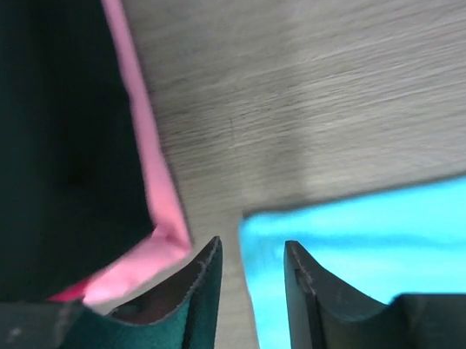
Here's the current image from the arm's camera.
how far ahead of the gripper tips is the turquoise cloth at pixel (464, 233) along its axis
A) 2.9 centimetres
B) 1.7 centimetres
A) 2.9 centimetres

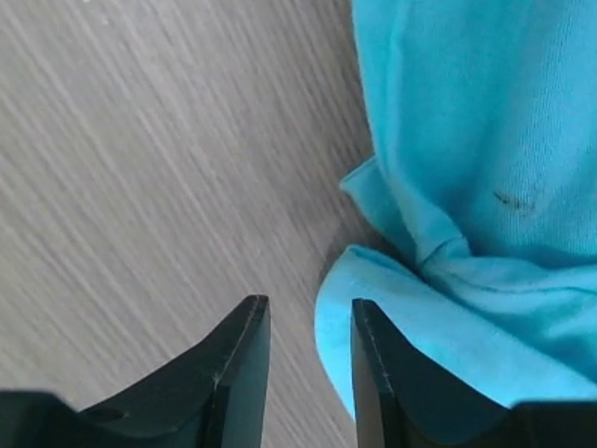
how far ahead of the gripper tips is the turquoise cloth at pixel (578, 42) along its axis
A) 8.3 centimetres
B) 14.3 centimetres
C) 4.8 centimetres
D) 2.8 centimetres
D) 2.8 centimetres

